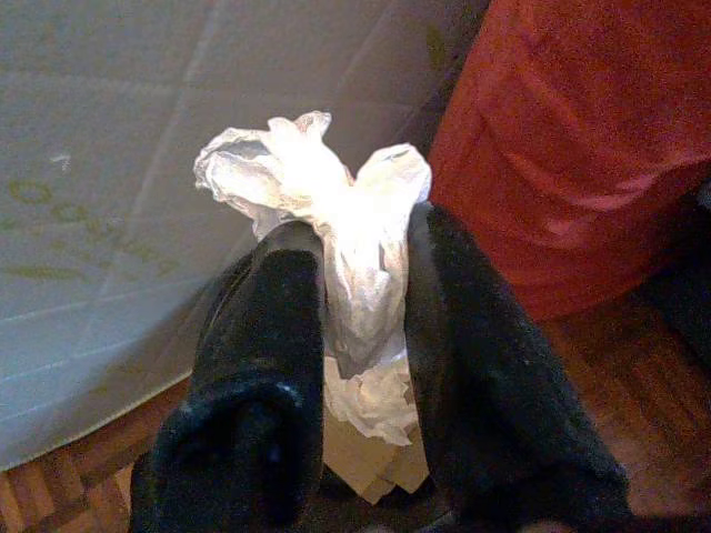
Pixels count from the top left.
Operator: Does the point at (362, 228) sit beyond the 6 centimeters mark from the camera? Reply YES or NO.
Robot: YES
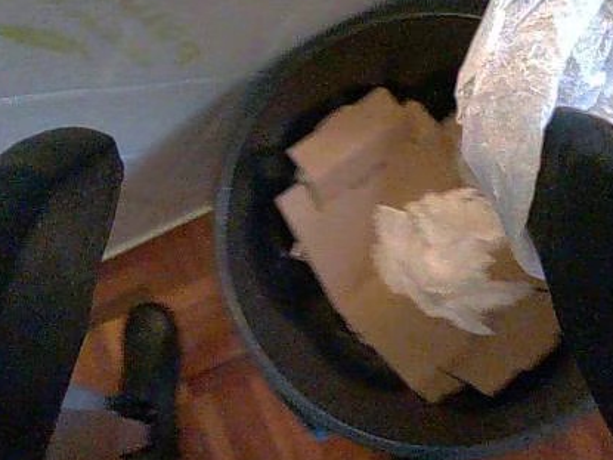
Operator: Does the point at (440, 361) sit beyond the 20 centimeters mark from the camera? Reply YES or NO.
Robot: YES
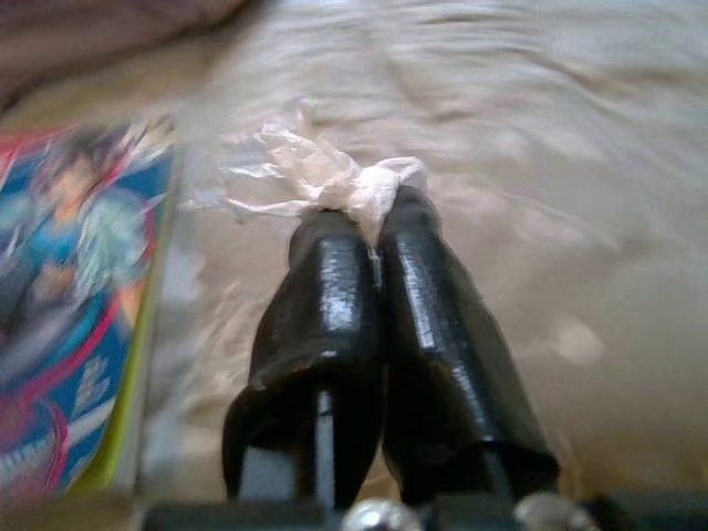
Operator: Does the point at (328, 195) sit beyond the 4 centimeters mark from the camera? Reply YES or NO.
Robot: YES
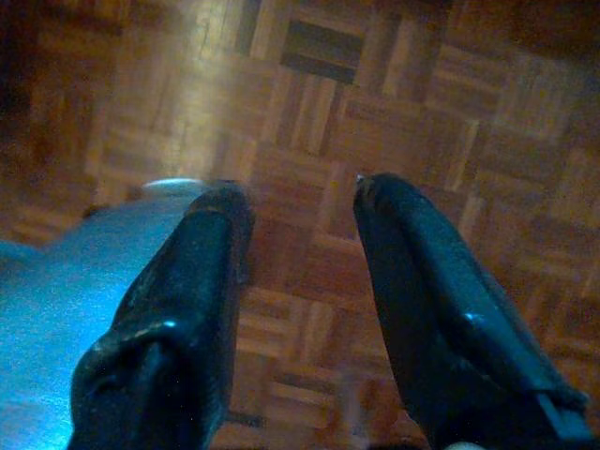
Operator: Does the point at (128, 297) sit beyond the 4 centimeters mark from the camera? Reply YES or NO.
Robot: YES
